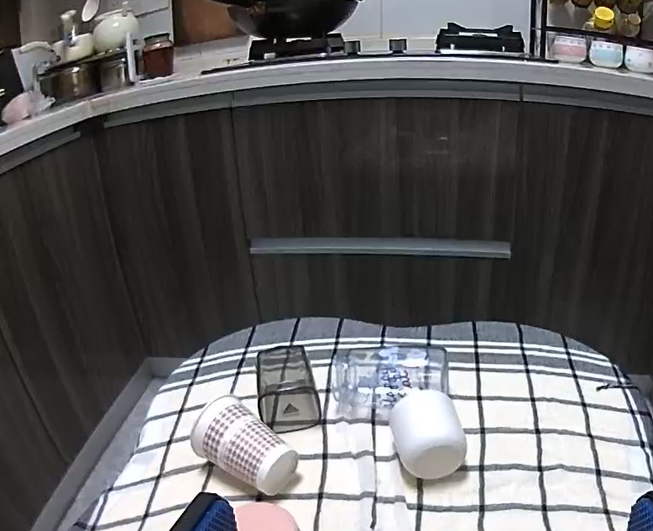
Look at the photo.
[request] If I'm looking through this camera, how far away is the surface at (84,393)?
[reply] 1150 millimetres
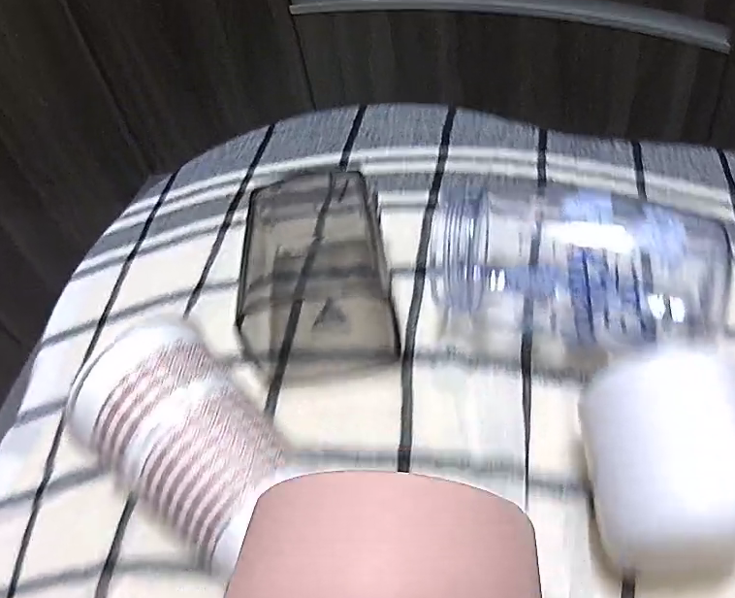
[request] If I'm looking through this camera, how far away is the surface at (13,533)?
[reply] 243 millimetres
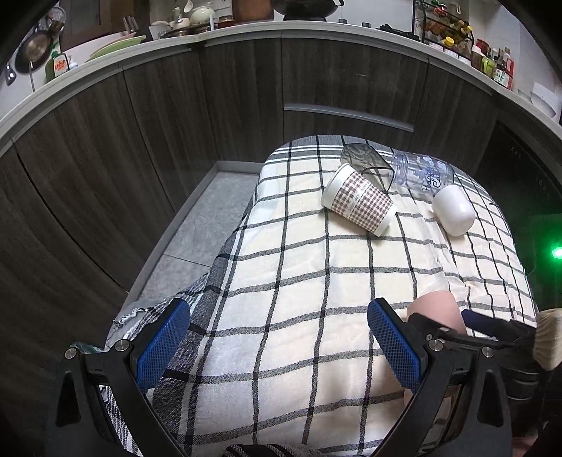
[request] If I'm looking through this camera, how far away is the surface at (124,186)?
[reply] 553 millimetres
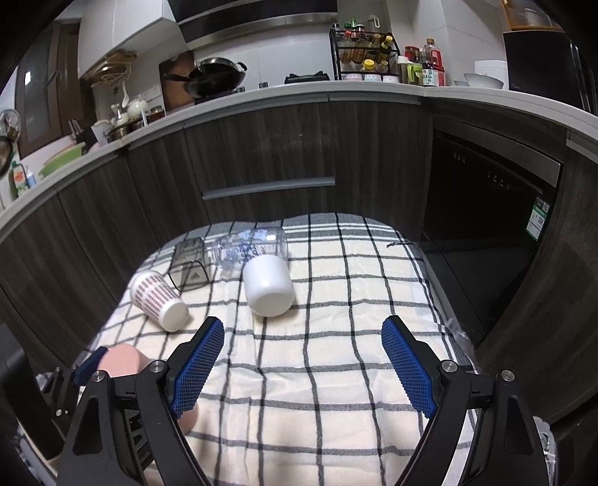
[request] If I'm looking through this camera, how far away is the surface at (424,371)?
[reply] 69 millimetres
